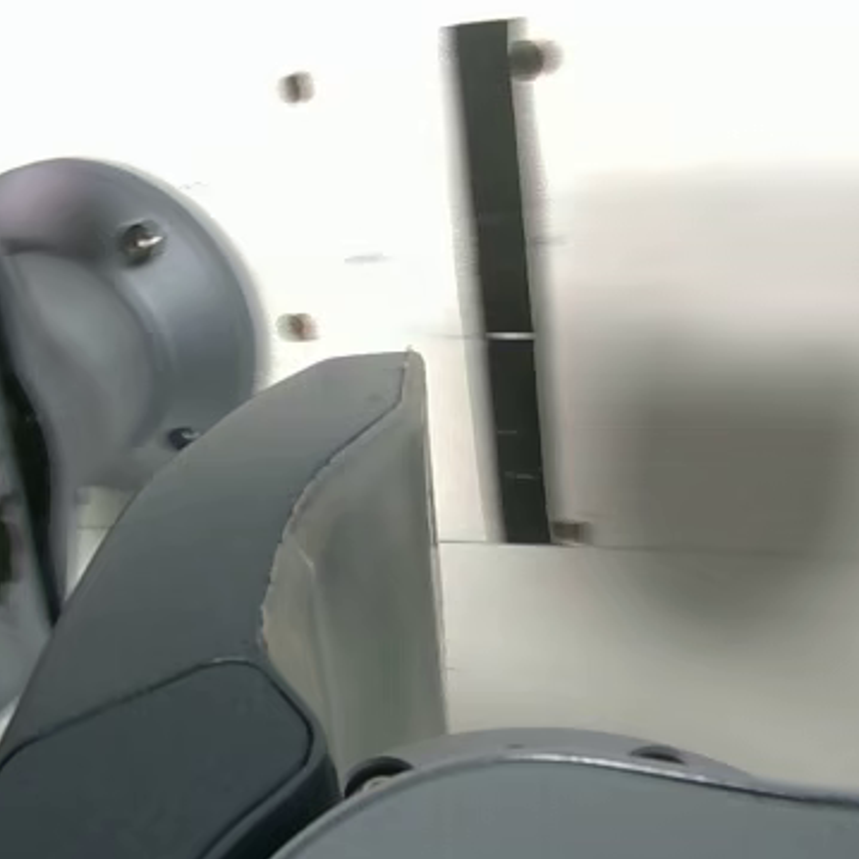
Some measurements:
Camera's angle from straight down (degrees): 29°
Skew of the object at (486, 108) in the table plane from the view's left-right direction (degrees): 82°
